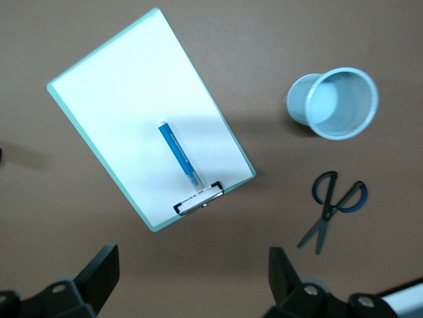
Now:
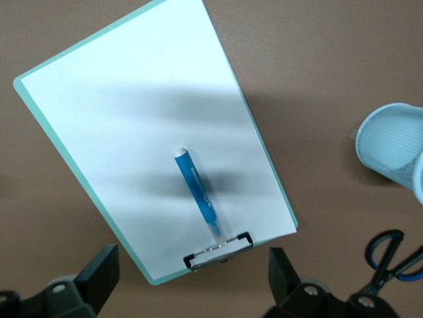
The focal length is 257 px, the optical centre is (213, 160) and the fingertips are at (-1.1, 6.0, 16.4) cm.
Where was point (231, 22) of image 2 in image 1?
[187, 31]
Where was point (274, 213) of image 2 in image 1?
[236, 164]
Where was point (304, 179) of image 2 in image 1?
[254, 137]
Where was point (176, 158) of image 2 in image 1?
[159, 127]
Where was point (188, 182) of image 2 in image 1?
[169, 144]
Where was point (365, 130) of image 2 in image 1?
[290, 95]
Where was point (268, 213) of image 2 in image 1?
[231, 165]
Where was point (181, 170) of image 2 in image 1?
[164, 136]
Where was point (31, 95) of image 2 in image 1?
[59, 94]
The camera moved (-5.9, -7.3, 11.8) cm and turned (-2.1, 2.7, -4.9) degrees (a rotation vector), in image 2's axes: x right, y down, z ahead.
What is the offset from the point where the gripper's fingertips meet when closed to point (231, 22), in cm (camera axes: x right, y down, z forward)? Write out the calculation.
In image 1: (187, 31)
Lens distortion: small
Corrected for the turn = (187, 31) rotated by (2.1, -2.7, 4.9) degrees = (186, 16)
Disparity in x = 186 - 231 = -45 px
Pixels from centre = 186 - 213 = -27 px
Depth = (focal length * move right - pixels from centre * move ahead) / disparity = (257 * (-5.9) - (-27) * 11.8) / (-45) = (-1516.3 - (-318.6)) / (-45) = -1197.7 / (-45) = 26.6 cm
Right of the camera = (x - centre x) * depth / focal length = (231 - 213) * 26.6 / 257 = 1.9 cm
Down from the camera = (y - centre y) * depth / focal length = (22 - 160) * 26.6 / 257 = -14.3 cm
From the fingertips = (right, down, depth) - fingertips = (1.9, -14.3, 26.6) - (-1.1, 6.0, 16.4) = (3.0, -20.3, 10.2) cm
Would the fingertips close on that exact spot? no
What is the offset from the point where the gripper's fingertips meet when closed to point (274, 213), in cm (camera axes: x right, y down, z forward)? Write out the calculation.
In image 1: (236, 164)
Lens distortion: small
Corrected for the turn = (236, 164) rotated by (2.1, -2.7, 4.9) degrees = (224, 156)
Disparity in y = 156 - 213 = -57 px
Pixels from centre = 156 - 160 = -4 px
Depth = (focal length * move down - pixels from centre * move ahead) / disparity = (257 * (-7.3) - (-4) * 11.8) / (-57) = (-1876.1 - (-47.2)) / (-57) = -1828.9 / (-57) = 32.1 cm
Right of the camera = (x - centre x) * depth / focal length = (274 - 213) * 32.1 / 257 = 7.6 cm
Down from the camera = (y - centre y) * depth / focal length = (213 - 160) * 32.1 / 257 = 6.6 cm
From the fingertips = (right, down, depth) - fingertips = (7.6, 6.6, 32.1) - (-1.1, 6.0, 16.4) = (8.7, 0.6, 15.7) cm
Would the fingertips close on that exact spot? no
